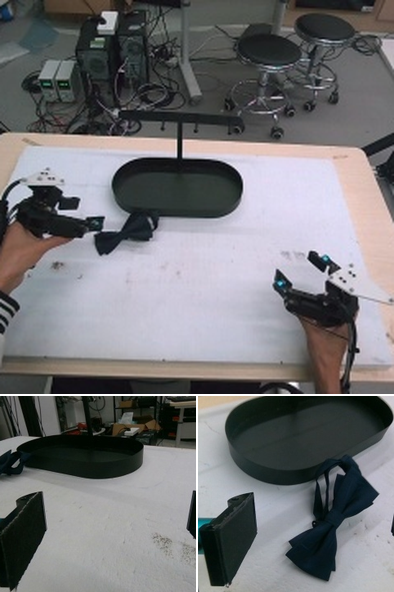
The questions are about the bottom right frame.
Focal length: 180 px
Next, the distance between the tray at pixel x=305, y=436 and the spot at pixel x=253, y=509.
Answer: 21.5 cm.
How far off is the tray at pixel x=305, y=436 from whoever took this picture?
Answer: 28.5 cm.
Give the depth of the spot at pixel x=253, y=509 relative to the camera.
Answer: 9.8 cm.
Kindly provide the distance between the spot at pixel x=254, y=565 and the spot at pixel x=200, y=430.
Answer: 20.8 cm.
Depth estimate for the spot at pixel x=200, y=580, please.
Answer: 16.0 cm.
depth from camera for the spot at pixel x=254, y=565
Answer: 17.1 cm.
Is the spot at pixel x=200, y=430 further away from the camera than the spot at pixel x=241, y=491?
Answer: Yes.
Determine the distance from the spot at pixel x=241, y=491 to the spot at pixel x=200, y=580.
Answer: 9.7 cm.
